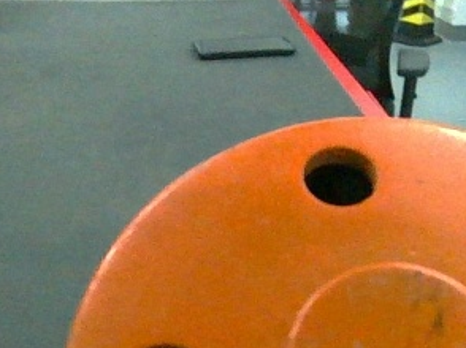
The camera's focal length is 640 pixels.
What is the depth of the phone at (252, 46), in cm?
112.2
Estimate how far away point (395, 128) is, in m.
0.084
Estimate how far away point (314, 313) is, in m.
0.071
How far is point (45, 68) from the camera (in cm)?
101.0
